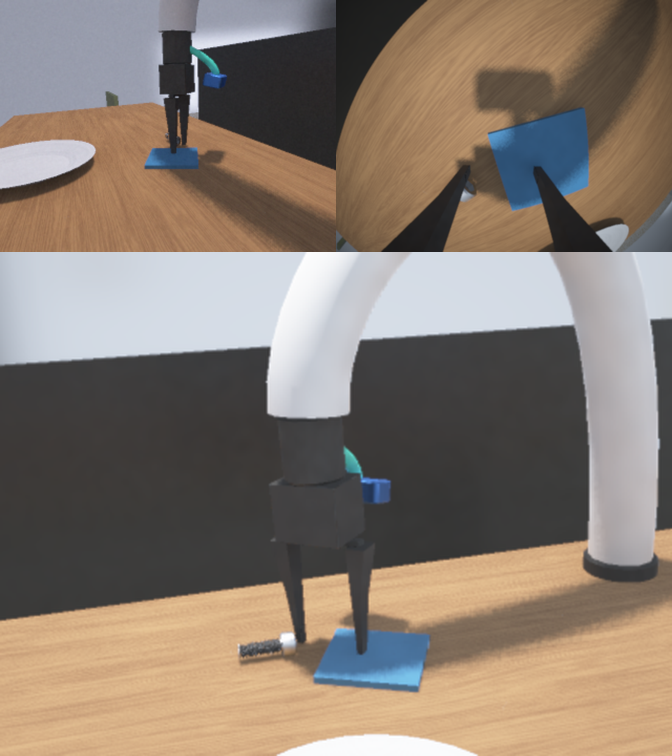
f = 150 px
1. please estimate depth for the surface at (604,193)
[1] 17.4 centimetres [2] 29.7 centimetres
1
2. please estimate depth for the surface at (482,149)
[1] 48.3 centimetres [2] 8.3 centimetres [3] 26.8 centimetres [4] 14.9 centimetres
4
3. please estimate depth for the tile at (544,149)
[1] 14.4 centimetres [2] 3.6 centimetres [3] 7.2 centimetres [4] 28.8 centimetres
1
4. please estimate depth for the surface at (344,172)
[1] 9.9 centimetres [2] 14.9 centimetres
2
